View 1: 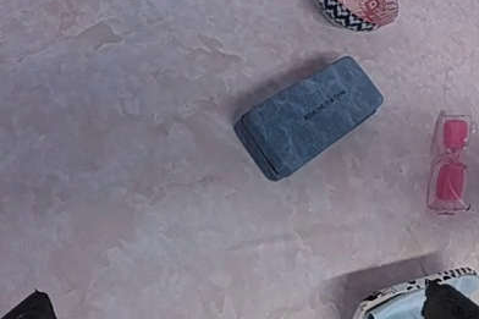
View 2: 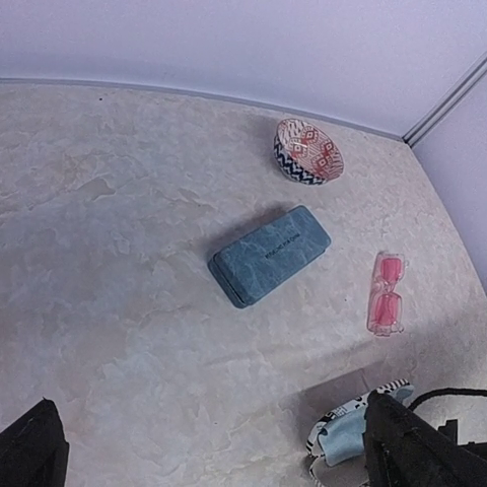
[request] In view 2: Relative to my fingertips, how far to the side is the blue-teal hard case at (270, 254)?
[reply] 67 mm to the right
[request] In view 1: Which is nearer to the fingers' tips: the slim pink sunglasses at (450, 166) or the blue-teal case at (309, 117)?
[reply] the blue-teal case
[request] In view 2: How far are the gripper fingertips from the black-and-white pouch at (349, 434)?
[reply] 310 mm
